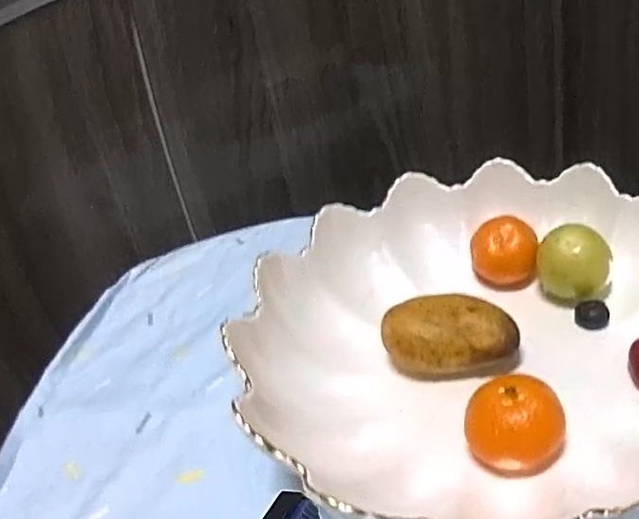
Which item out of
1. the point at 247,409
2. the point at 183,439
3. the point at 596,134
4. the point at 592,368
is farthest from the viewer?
the point at 596,134

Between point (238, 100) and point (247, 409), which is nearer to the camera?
point (247, 409)

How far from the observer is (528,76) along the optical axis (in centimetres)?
62.3

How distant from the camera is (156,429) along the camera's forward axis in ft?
1.15

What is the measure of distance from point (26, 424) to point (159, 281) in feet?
0.57

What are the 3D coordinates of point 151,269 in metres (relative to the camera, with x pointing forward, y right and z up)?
(0.527, -0.157, -0.005)

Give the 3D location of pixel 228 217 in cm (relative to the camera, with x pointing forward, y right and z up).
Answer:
(60.8, -9.6, 4.5)

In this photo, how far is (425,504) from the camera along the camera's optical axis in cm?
24.6

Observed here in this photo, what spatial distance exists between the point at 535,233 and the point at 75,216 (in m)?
0.44

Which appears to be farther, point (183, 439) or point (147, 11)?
point (147, 11)

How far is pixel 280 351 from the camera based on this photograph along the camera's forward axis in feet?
1.05

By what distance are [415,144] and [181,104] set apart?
0.26 metres

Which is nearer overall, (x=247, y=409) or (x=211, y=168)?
(x=247, y=409)

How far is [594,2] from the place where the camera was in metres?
0.53

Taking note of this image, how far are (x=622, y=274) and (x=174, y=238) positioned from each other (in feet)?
1.42

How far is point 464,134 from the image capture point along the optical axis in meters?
0.64

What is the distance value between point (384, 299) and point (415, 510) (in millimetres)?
165

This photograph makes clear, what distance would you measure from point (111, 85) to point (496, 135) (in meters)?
0.42

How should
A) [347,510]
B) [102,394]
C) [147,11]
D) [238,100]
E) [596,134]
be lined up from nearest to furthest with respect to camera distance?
1. [347,510]
2. [102,394]
3. [147,11]
4. [238,100]
5. [596,134]

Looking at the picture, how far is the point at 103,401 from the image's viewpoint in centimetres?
38.5

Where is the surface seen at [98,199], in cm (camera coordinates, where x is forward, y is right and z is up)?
(55.8, -22.5, 6.4)

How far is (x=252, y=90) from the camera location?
1.824 ft

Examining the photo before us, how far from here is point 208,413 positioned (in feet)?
1.15
